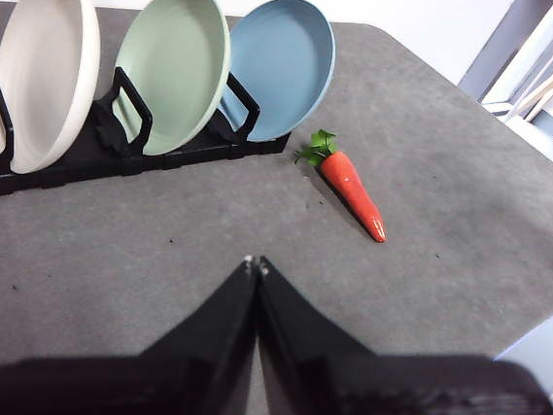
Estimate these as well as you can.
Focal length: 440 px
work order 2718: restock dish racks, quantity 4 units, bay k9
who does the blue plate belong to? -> i can't tell who owns the blue plate from a photo.
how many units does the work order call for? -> it calls for 4 units.
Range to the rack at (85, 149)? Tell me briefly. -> 51.9 cm or so.
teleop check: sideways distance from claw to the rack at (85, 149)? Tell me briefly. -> From here, 20.0 cm to the left.
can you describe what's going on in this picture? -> a camera is looking over a grey surface with a black rack holding cream, green and blue plates upright. a reddish-orange carrot with a green leafy top lies to the right of the rack. the dark, blurry tips of a gripper show at the bottom.
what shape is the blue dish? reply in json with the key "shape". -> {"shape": "round"}
